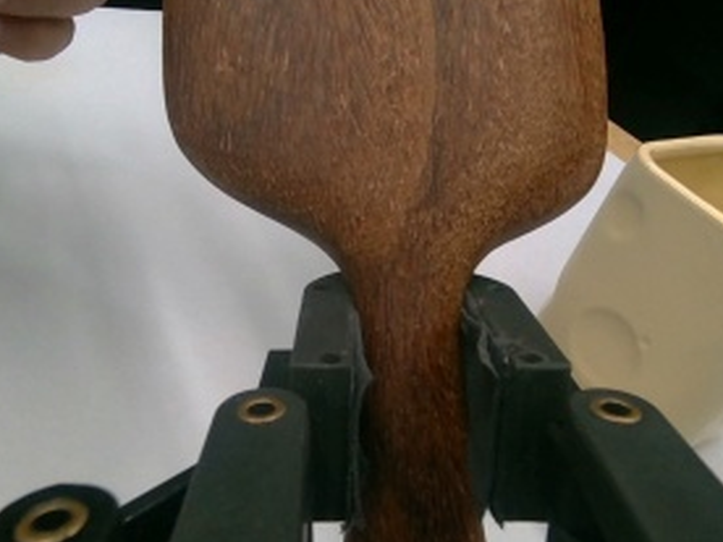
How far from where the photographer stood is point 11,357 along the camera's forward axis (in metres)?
0.215

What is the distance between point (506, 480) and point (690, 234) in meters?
0.151

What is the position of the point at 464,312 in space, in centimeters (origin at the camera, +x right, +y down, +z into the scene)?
(1.6, 0.6, 8.7)

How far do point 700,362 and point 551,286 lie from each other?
0.127 metres

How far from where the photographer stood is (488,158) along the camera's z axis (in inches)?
3.45

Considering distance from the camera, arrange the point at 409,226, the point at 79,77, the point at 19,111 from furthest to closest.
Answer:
the point at 79,77 → the point at 19,111 → the point at 409,226

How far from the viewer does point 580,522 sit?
0.212 ft

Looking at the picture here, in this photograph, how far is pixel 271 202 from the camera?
0.090 meters

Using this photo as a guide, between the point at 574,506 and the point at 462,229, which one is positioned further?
the point at 462,229

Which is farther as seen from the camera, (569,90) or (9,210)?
(9,210)

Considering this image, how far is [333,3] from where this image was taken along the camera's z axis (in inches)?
3.36

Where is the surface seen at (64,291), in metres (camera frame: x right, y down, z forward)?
(-0.129, 0.009, 0.244)

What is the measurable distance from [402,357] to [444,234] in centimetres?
2.0

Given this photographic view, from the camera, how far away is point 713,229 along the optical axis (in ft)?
0.597

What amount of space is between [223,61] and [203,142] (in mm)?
12

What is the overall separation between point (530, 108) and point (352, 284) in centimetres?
3.8

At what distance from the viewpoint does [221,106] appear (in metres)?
0.086

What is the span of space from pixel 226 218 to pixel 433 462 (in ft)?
0.800

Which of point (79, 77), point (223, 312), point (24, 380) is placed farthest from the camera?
point (79, 77)

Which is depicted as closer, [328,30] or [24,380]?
[328,30]

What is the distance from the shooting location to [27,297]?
237 millimetres

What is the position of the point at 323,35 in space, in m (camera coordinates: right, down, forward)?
(-0.006, -0.035, 0.086)

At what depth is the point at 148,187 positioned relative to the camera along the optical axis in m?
0.310
